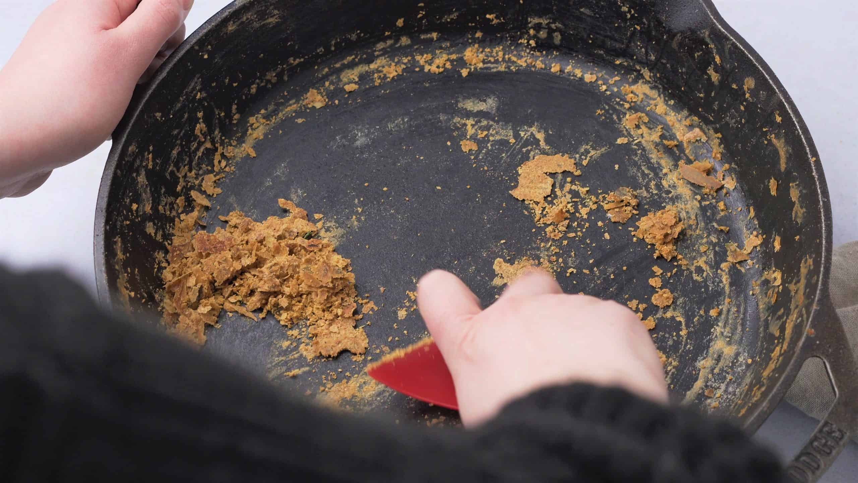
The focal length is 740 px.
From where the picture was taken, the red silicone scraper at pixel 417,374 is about 297 mm away.
